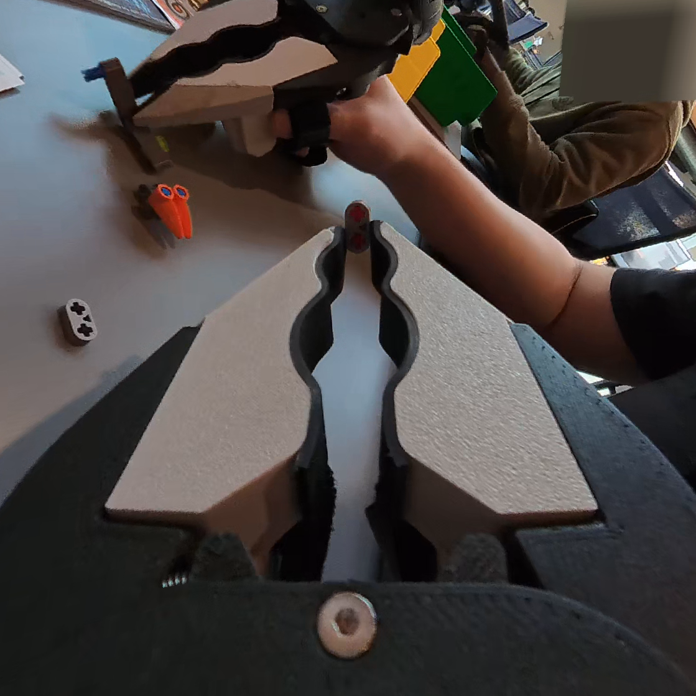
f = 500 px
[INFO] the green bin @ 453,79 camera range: 0.722 m
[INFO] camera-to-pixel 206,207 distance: 0.247 m
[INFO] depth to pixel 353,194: 0.391 m
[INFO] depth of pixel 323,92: 0.235 m
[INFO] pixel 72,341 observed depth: 0.167 m
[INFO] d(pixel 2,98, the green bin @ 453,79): 0.700 m
